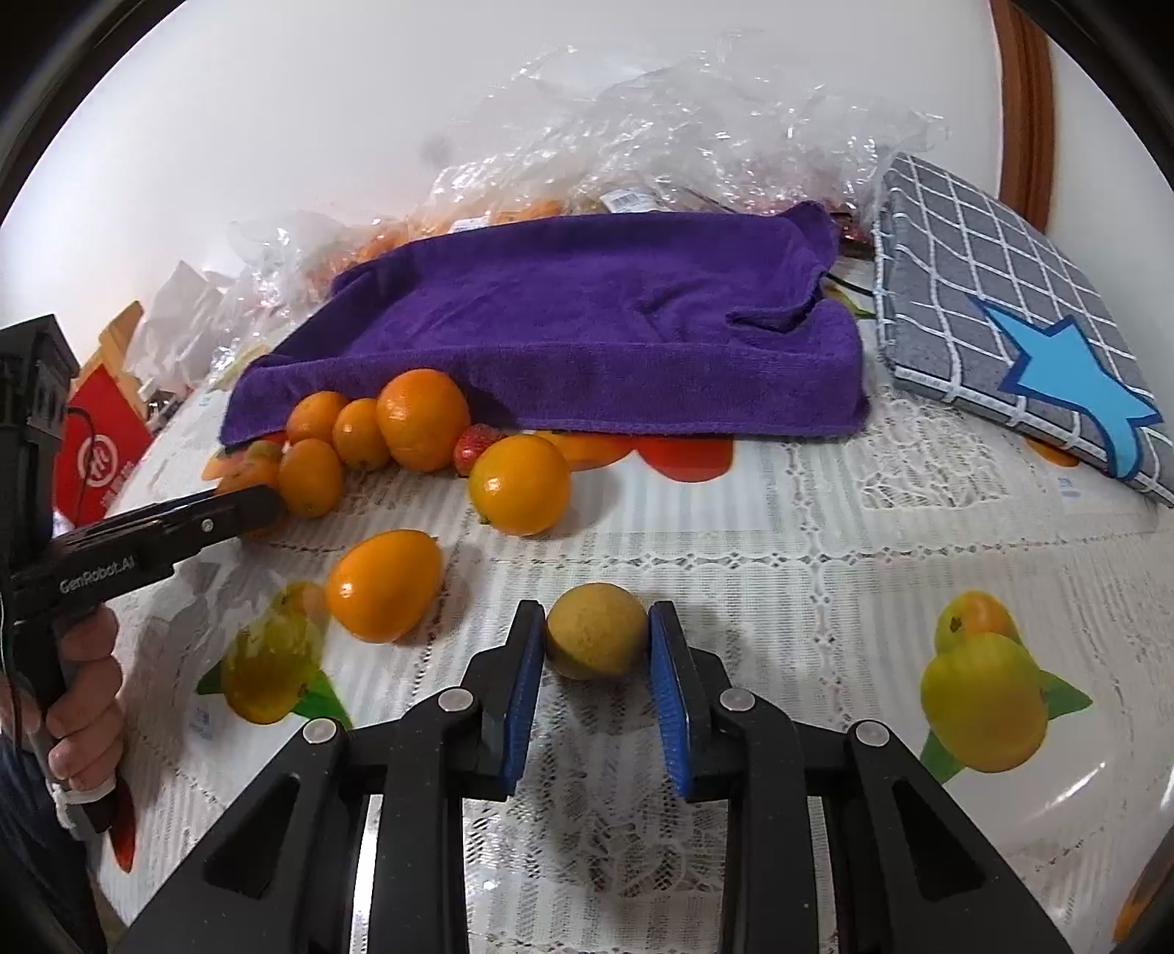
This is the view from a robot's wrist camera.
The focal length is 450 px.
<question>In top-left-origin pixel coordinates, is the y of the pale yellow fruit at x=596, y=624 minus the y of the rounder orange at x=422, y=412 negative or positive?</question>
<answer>positive</answer>
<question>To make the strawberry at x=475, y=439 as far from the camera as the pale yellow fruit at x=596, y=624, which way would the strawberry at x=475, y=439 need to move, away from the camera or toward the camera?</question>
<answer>toward the camera</answer>
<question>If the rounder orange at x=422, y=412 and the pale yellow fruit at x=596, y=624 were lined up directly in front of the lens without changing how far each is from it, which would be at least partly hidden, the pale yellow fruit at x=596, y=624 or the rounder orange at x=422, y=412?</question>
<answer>the rounder orange</answer>
